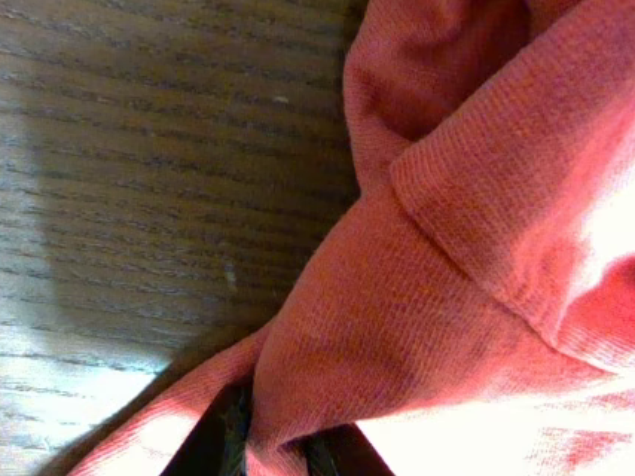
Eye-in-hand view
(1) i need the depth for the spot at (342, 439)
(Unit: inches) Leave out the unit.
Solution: 3
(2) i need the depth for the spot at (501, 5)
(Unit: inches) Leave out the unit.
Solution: 3
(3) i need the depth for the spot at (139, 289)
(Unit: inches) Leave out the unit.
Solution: 3
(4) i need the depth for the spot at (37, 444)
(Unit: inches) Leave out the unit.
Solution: 4
